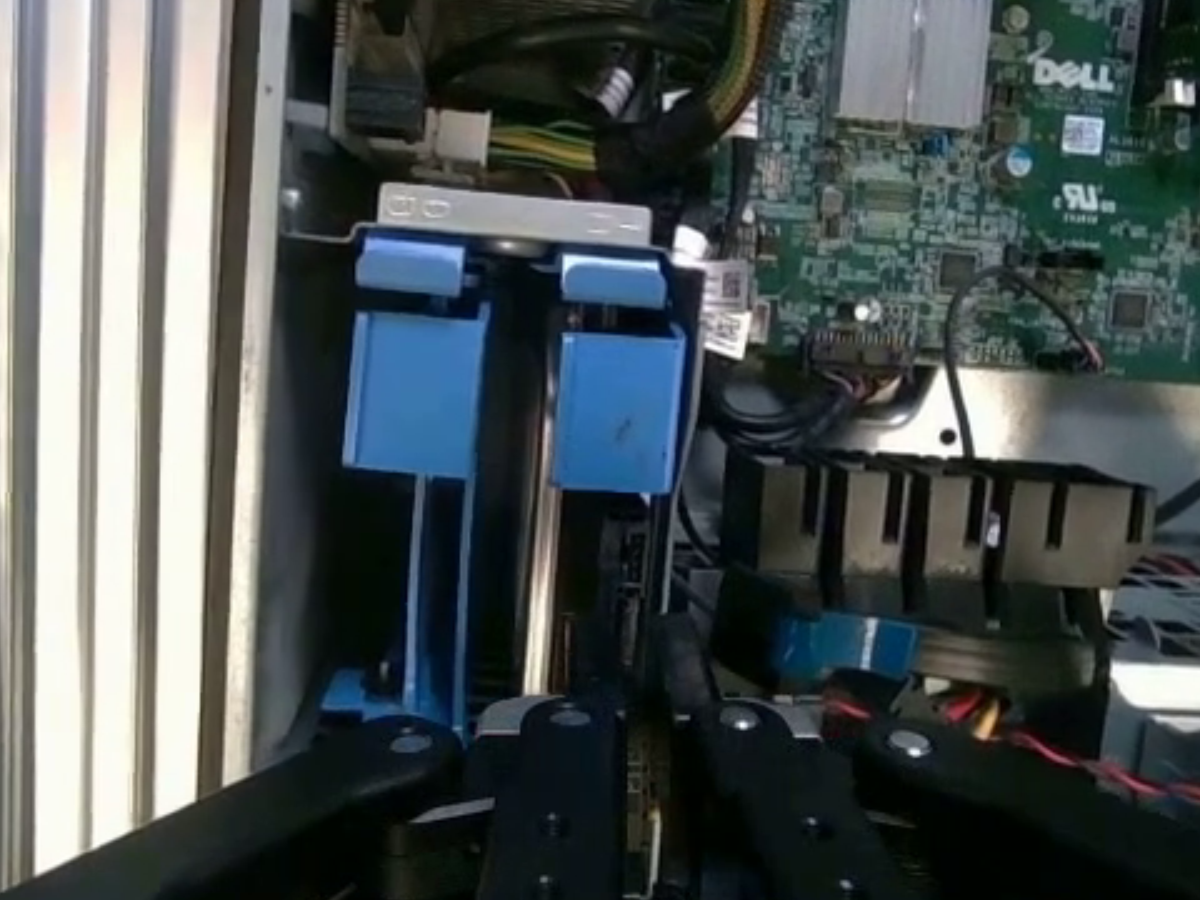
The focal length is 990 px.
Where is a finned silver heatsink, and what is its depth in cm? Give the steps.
Position in the image: (913, 38)
Edges: (838, 44), (985, 54)
Size in the image = √((985 - 838)² + (54 - 44)²) = 147 px
Physical size ≈ 4.5 cm
Distance = focal length · physical size / size in the image = 990 · 4.5 / 147 = 30.3 cm
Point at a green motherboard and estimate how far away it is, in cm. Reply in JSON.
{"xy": [1196, 233], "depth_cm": 31.1}
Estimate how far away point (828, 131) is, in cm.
30.1
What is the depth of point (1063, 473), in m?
0.248
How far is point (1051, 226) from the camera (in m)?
0.308
